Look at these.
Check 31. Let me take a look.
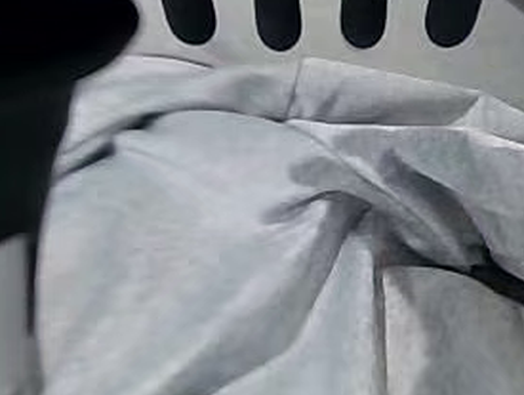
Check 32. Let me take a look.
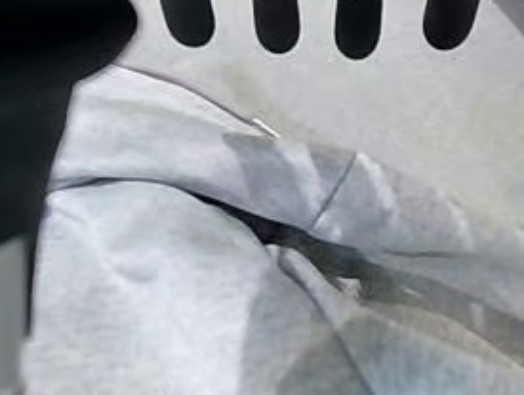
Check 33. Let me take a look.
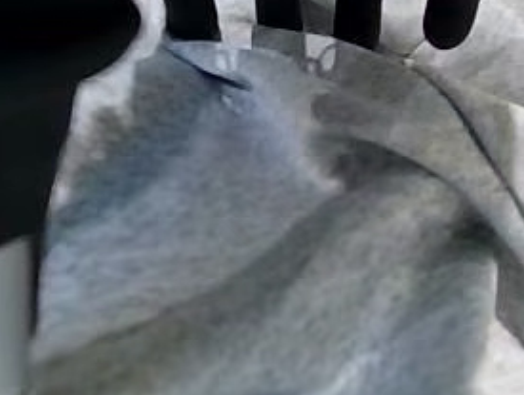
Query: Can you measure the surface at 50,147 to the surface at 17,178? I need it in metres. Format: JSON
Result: {"result_m": 0.004}
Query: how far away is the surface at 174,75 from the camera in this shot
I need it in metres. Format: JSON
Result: {"result_m": 0.164}
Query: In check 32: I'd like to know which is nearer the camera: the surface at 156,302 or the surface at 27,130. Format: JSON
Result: {"result": "surface at 27,130"}
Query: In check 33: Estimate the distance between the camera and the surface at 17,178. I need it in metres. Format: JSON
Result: {"result_m": 0.060}
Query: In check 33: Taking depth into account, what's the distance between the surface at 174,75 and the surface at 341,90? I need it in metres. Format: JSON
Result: {"result_m": 0.046}
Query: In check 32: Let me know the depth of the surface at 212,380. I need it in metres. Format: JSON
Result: {"result_m": 0.137}
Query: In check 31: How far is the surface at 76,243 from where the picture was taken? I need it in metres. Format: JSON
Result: {"result_m": 0.225}
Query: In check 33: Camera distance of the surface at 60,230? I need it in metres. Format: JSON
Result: {"result_m": 0.143}
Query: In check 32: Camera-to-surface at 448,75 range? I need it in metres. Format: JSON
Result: {"result_m": 0.345}
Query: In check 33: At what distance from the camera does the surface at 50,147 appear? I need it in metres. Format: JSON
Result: {"result_m": 0.061}
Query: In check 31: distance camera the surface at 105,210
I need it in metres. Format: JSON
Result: {"result_m": 0.234}
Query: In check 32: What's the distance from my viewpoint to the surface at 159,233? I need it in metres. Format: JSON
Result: {"result_m": 0.159}
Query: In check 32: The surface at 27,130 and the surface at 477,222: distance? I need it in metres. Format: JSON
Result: {"result_m": 0.159}
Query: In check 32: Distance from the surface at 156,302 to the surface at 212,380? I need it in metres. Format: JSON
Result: {"result_m": 0.025}
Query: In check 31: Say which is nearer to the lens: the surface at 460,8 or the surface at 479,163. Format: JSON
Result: {"result": "surface at 460,8"}
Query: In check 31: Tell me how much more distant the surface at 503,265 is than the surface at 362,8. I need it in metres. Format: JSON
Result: {"result_m": 0.061}
